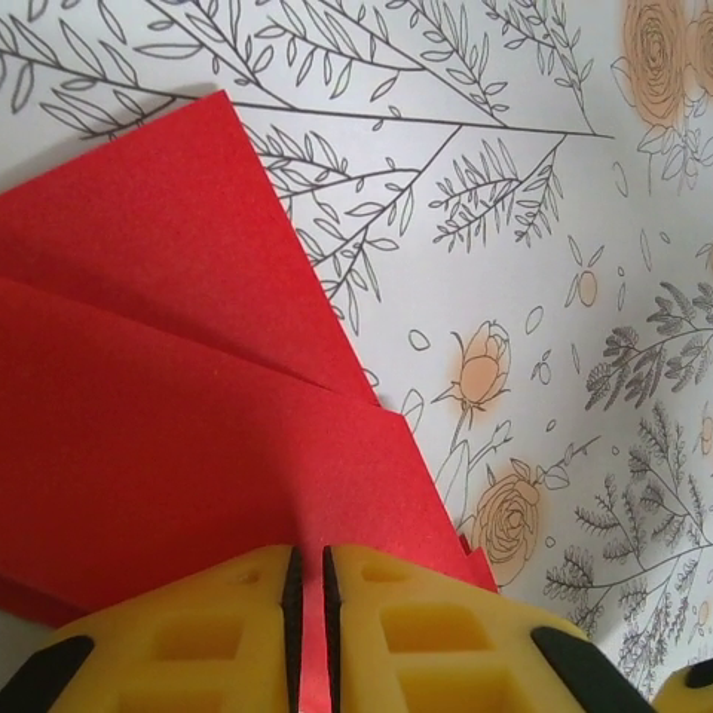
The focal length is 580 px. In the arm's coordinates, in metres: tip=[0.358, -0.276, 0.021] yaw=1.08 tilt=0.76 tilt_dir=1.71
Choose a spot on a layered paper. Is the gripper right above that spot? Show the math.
Layered paper: pixel (116, 416)
Spot straight below the gripper: (295, 561)
Error right in the image ~ -0.032 m
Error up in the image ~ 0.028 m
Image right, in the arm's axes = (cos(yaw), sin(yaw)) = (cos(1.08), sin(1.08)) = (0.471, 0.882)
Image up, in the arm's axes = (-sin(yaw), cos(yaw)) = (-0.882, 0.471)
Move = error right * image right + error up * image up = -0.032 * (0.471, 0.882) + 0.028 * (-0.882, 0.471) = (-0.040, -0.015) m
Goal = tip + move = (0.358, -0.276) + (-0.040, -0.015) = (0.318, -0.291) m
Distance to move = sqrt((-0.040)**2 + (-0.015)**2) = 0.043 m
Lined up (within 0.02 m)? 0.043 >= 0.02, so no
